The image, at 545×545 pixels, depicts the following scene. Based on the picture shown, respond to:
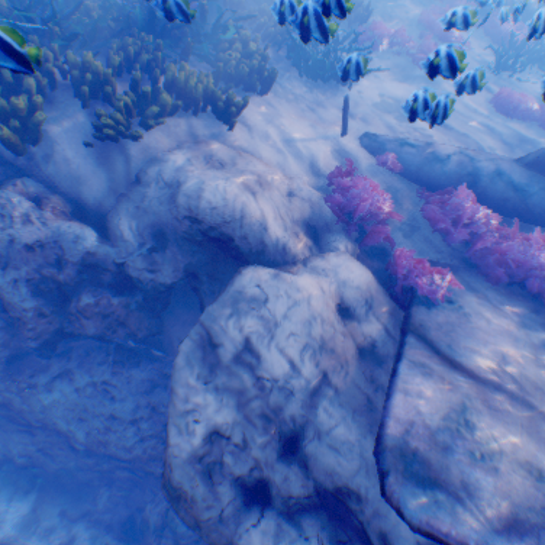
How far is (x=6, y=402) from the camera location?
28.2 ft

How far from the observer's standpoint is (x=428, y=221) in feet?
24.7

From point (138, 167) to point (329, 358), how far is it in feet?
13.3

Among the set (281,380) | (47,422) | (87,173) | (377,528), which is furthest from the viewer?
(47,422)

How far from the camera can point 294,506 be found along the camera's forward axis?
557 centimetres

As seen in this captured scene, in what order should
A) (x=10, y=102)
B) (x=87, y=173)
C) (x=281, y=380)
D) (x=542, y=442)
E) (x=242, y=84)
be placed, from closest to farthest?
1. (x=542, y=442)
2. (x=281, y=380)
3. (x=10, y=102)
4. (x=87, y=173)
5. (x=242, y=84)

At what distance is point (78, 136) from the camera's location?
7.10 meters

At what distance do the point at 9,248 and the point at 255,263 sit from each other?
3.30 m

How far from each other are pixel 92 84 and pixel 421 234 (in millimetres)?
5829

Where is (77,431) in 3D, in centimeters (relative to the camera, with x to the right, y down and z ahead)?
(-305, 244, 838)

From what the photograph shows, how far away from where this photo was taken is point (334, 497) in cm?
550

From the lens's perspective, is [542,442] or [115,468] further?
[115,468]

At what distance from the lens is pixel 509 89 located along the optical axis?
490 inches

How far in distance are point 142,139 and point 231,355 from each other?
366cm

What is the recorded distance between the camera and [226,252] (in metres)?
6.98

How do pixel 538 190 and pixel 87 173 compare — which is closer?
pixel 87 173

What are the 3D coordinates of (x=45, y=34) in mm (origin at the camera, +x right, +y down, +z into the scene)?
(-3913, -4176, 7961)

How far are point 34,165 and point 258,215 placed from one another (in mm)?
3391

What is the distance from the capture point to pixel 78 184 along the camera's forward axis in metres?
7.14

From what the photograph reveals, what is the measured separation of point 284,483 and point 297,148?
17.2 feet

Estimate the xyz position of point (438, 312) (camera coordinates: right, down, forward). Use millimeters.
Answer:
(2263, 508, 6219)

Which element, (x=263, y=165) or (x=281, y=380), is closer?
(x=281, y=380)

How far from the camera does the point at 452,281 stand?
675 centimetres
